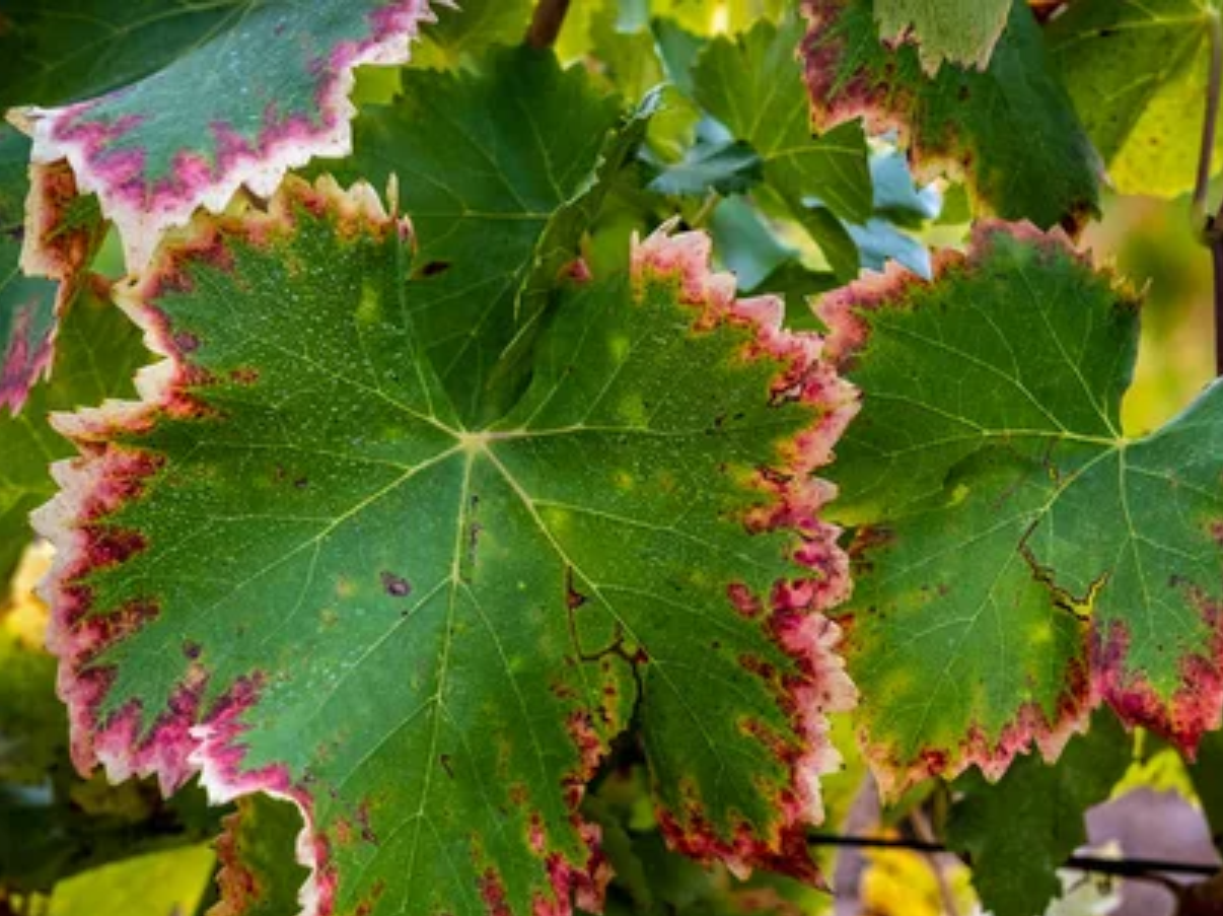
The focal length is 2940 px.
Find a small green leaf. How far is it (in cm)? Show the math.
Location: (1045, 509)
Endpoints: (990, 223), (1081, 722)
Size in the image = sqrt((1081 - 990)**2 + (722 - 223)**2) = 507 px
Physical size ~ 9.1 cm
Distance from the camera = focal length * physical size / size in the image = 2940 * 9.1 / 507 = 52.8 cm
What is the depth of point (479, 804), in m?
0.504
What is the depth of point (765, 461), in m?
0.511
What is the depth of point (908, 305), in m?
0.541
